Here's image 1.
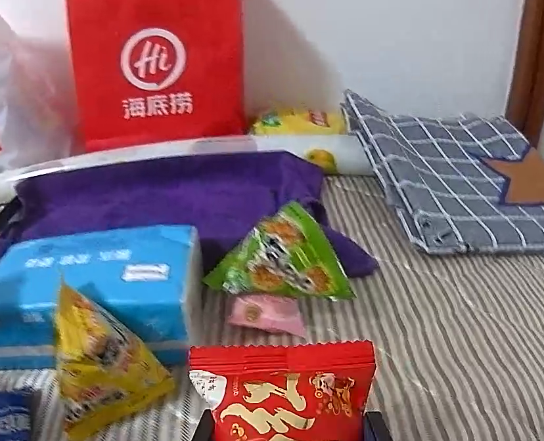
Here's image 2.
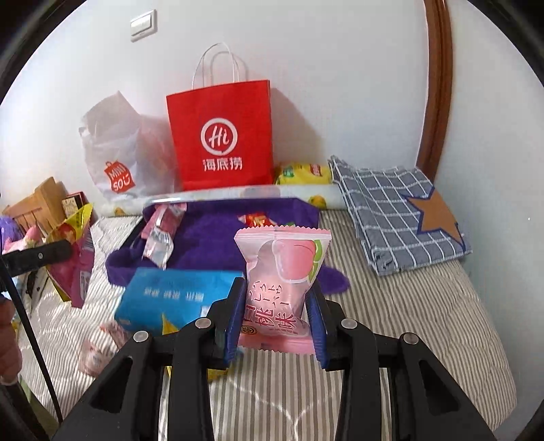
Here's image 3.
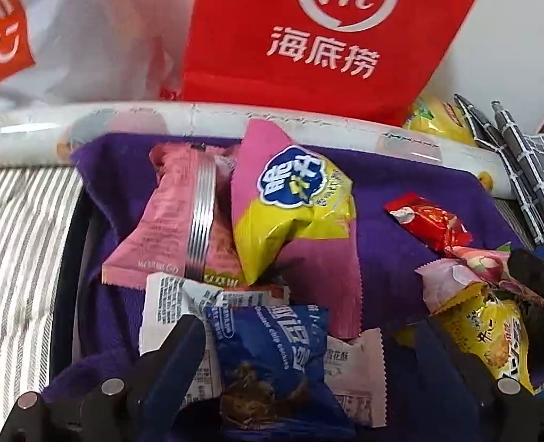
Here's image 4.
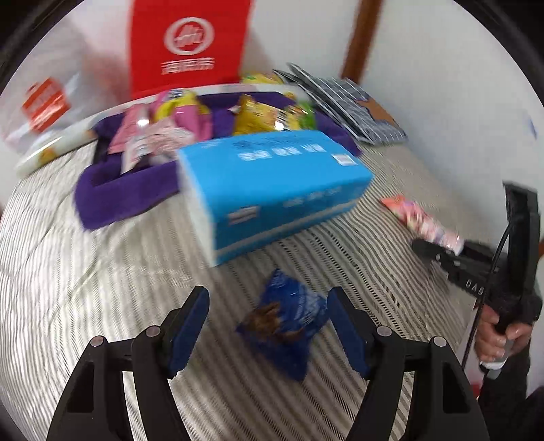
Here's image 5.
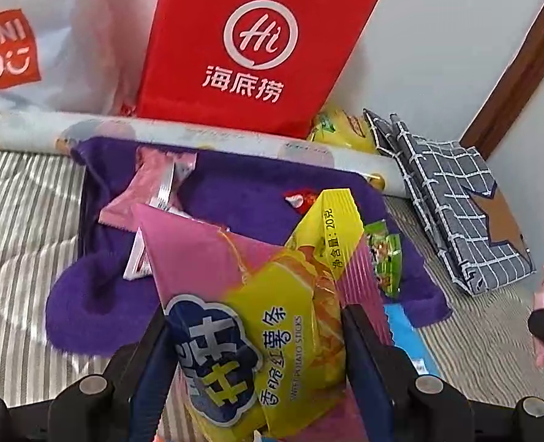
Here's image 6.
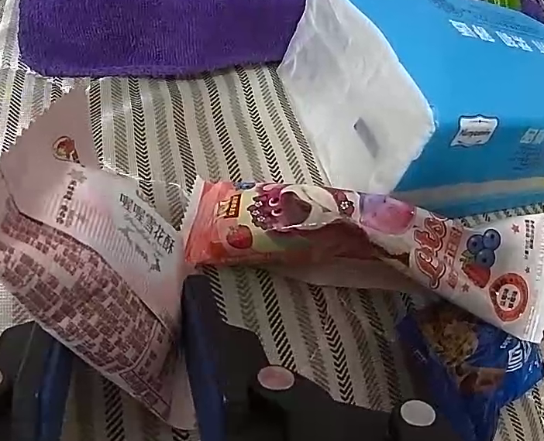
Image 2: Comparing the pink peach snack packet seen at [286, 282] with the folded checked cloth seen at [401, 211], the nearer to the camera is the pink peach snack packet.
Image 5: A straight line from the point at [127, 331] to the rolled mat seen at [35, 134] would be 231 mm long.
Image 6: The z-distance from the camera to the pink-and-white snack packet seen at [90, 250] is 76 mm.
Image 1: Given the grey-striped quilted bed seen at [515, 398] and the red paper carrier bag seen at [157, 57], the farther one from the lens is the red paper carrier bag.
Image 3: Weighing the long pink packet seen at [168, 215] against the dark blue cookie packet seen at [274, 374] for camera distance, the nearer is the dark blue cookie packet.
